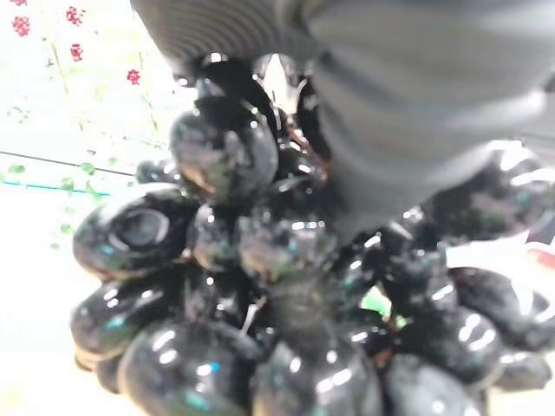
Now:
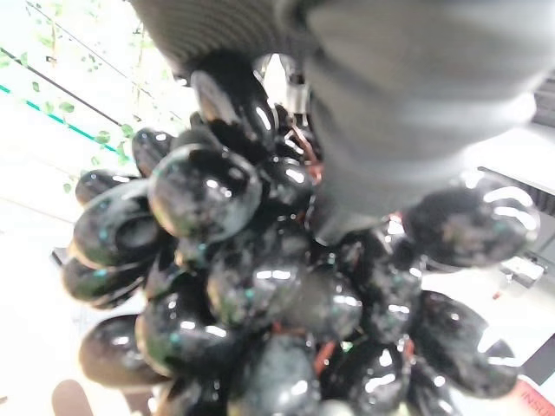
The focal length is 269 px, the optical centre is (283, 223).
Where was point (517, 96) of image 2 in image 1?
on the gripper
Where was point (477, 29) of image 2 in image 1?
on the gripper
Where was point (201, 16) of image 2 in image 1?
on the gripper
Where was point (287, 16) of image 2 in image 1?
on the gripper
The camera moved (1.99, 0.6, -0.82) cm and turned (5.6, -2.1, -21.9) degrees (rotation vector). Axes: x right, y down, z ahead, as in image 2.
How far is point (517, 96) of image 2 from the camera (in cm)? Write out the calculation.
Same point in image 1: it moves with the camera, so can't triangulate
Depth ≈ 4.9 cm
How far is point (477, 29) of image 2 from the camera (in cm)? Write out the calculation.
Same point in image 1: it moves with the camera, so can't triangulate
Depth ≈ 4.0 cm
